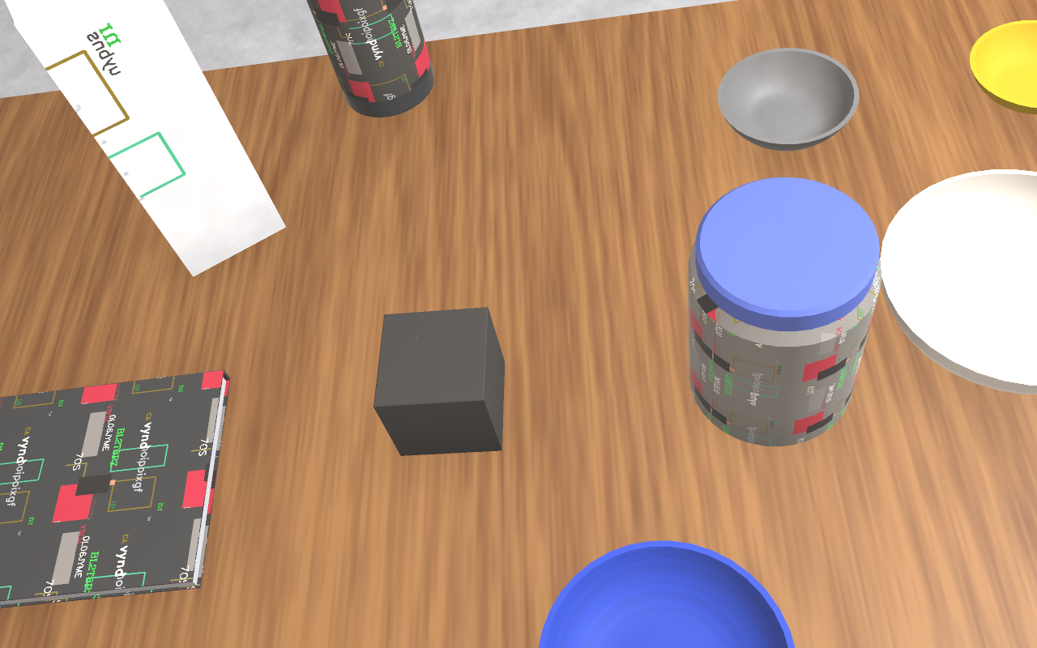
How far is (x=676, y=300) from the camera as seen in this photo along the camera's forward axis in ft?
1.878

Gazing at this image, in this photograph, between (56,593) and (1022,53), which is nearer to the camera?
(56,593)

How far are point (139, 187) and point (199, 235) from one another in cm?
5.7

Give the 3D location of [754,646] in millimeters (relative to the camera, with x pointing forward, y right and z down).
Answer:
(447, 109, 149)

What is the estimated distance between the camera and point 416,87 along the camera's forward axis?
0.690 metres

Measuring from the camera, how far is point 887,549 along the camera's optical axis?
47.3 centimetres

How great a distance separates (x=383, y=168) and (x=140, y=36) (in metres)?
0.197

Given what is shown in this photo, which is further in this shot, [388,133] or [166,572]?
[388,133]

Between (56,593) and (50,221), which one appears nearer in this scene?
(56,593)

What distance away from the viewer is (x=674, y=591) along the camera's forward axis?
46.9 centimetres

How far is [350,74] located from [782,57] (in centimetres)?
29.1

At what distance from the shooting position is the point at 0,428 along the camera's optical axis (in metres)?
0.581

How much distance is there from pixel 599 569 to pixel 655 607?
34mm

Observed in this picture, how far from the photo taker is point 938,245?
552 millimetres

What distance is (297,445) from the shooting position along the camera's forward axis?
1.823 feet

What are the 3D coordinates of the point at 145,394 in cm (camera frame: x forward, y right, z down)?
(57.9, -22.2, 4.2)

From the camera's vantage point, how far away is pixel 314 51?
1.857 m
